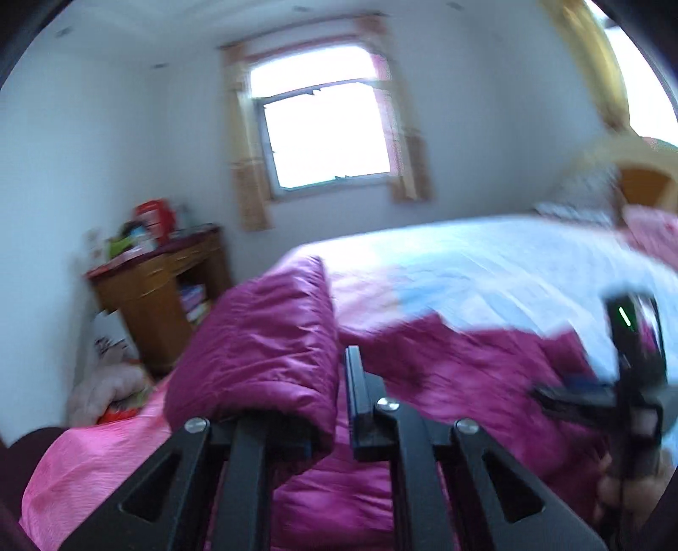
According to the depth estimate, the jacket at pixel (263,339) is 0.10 metres from the camera.
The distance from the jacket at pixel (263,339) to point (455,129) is 2.38 metres.
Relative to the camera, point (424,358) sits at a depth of 0.27 metres.
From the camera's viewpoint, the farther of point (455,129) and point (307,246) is point (455,129).
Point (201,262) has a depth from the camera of 1.79 metres.
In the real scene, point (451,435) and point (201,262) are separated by 2.02 metres, point to point.
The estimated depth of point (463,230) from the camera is 0.95 metres.
